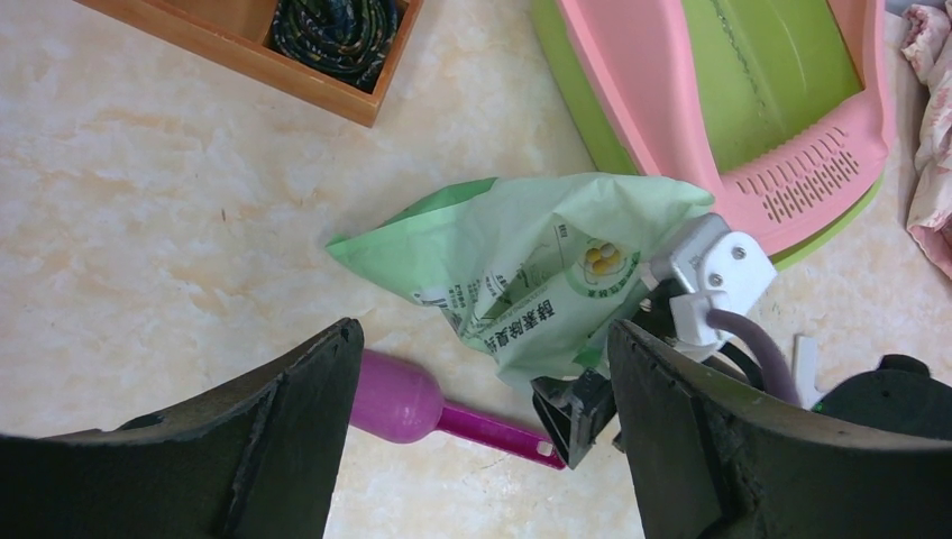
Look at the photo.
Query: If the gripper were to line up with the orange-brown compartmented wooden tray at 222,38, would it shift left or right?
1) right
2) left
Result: 2
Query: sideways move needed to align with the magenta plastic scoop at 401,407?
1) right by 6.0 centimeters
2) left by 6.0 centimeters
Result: 2
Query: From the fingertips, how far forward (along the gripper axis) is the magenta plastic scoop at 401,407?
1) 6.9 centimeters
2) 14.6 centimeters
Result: 1
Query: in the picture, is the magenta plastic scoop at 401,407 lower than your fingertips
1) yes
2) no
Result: 1
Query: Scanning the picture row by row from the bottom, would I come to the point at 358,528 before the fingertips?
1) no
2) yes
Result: 2
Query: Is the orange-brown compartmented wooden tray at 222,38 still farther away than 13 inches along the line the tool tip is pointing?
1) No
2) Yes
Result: 1
